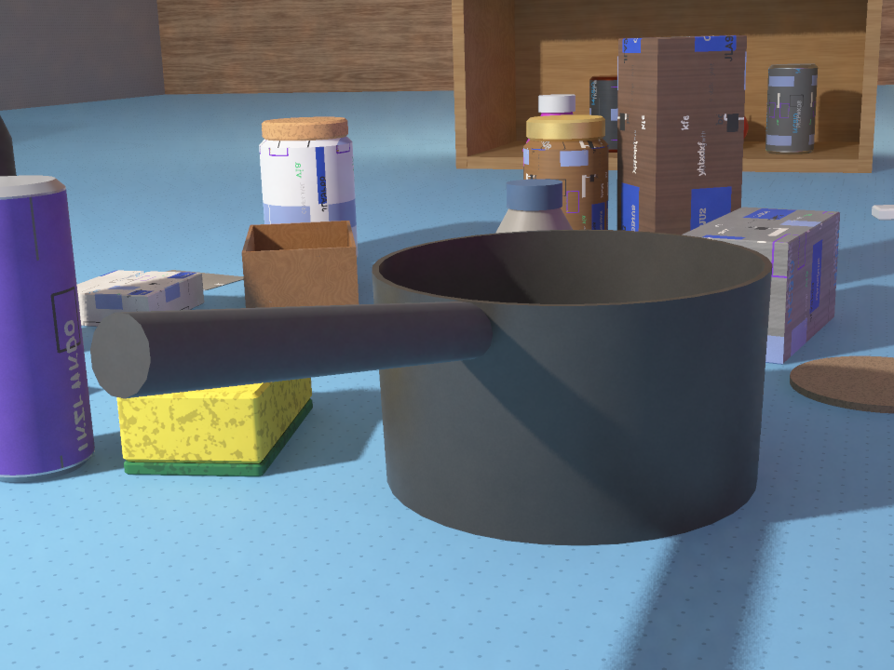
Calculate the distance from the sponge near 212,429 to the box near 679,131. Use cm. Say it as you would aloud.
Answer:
forty-one centimetres
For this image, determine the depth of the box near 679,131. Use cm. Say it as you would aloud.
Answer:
seventy-nine centimetres
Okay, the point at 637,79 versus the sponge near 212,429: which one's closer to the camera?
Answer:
the sponge near 212,429
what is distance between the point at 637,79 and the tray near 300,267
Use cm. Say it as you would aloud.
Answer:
twenty-seven centimetres
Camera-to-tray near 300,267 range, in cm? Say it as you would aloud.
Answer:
eighty-four centimetres
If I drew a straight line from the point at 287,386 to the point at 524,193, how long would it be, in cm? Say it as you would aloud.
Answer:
sixteen centimetres
